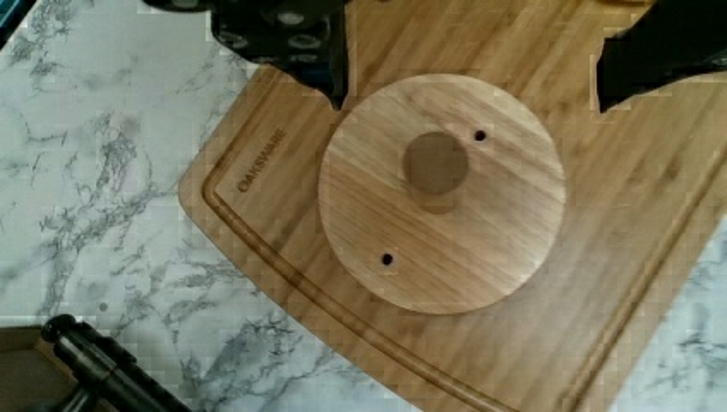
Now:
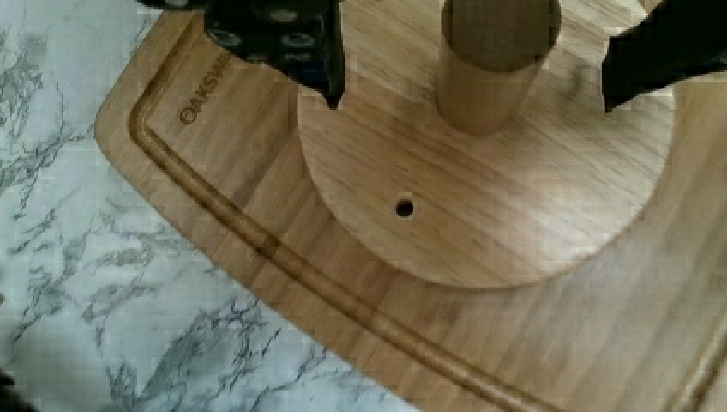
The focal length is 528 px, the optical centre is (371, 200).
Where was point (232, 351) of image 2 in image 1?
[268, 349]
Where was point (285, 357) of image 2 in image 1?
[305, 355]
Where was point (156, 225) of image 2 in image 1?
[217, 259]
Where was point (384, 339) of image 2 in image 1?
[373, 345]
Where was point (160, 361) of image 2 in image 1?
[217, 355]
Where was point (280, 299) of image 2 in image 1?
[303, 314]
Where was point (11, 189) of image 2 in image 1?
[112, 229]
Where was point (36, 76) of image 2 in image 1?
[132, 148]
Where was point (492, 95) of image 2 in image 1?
[435, 202]
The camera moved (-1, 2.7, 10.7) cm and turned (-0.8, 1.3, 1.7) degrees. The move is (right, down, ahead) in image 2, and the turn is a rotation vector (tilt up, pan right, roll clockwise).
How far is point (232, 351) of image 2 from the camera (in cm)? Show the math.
Match in image 1: (268, 349)
Lens distortion: small
With the camera's turn undone = (268, 349) rotated by (0.8, -1.3, -1.7) degrees = (260, 345)
Shift in x = 260 - 232 = 28 px
Pixels from centre = 260 - 371 = -111 px
Depth = (focal length × move right - pixels from centre × move ahead) / shift = (528 × (-1) - (-111) × 10.7) / 28 = (-528 - (-1187.7)) / 28 = 659.7 / 28 = 23.6 cm
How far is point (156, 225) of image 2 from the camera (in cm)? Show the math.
Match in image 1: (217, 259)
Lens distortion: small
With the camera's turn undone = (217, 259) rotated by (0.8, -1.3, -1.7) degrees = (206, 257)
Shift in x = 206 - 156 = 50 px
Pixels from centre = 206 - 371 = -165 px
Depth = (focal length × move right - pixels from centre × move ahead) / shift = (528 × (-1) - (-165) × 10.7) / 50 = (-528 - (-1765.5)) / 50 = 1237.5 / 50 = 24.8 cm
